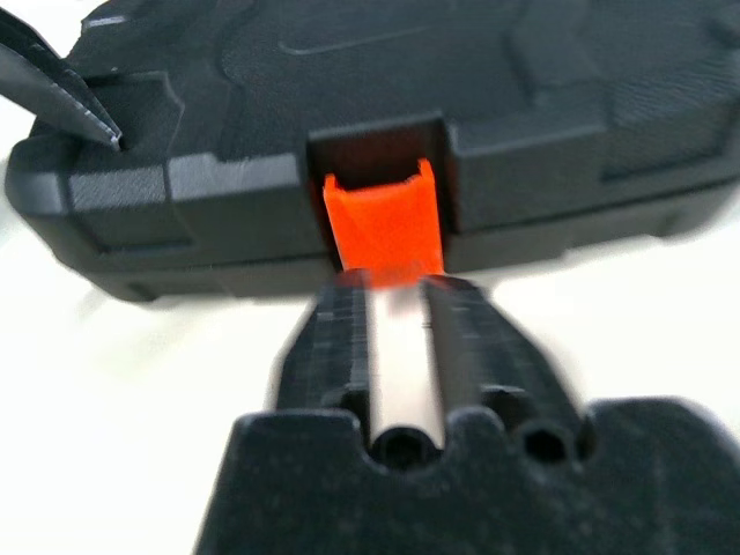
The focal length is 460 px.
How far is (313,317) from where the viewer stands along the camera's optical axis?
0.08 meters

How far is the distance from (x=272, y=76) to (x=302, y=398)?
107 mm

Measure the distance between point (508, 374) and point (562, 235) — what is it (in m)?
0.08

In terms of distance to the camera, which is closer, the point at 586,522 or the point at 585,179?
the point at 586,522

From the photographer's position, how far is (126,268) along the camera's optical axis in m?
0.14

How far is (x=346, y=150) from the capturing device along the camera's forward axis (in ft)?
0.38

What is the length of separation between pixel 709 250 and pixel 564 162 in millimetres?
65

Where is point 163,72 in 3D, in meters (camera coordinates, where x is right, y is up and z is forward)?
(-0.066, 0.066, 0.147)

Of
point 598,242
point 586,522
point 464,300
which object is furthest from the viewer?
point 598,242

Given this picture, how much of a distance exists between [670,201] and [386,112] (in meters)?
0.08

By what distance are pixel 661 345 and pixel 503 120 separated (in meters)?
0.08

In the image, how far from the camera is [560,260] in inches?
5.78

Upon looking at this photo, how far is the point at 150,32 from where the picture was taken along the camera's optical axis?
0.17 meters

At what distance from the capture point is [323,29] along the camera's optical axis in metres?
0.15

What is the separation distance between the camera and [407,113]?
0.12m

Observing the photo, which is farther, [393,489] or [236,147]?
[236,147]

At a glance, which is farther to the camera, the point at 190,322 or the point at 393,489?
the point at 190,322

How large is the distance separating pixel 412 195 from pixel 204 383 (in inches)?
3.35

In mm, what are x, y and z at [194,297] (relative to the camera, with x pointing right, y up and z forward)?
(-61, -9, 162)

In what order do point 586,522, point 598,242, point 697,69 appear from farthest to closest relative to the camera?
1. point 598,242
2. point 697,69
3. point 586,522

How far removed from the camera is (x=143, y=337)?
0.15 m

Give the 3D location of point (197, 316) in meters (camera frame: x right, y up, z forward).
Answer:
(-0.058, -0.015, 0.156)

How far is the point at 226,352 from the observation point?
0.14 m
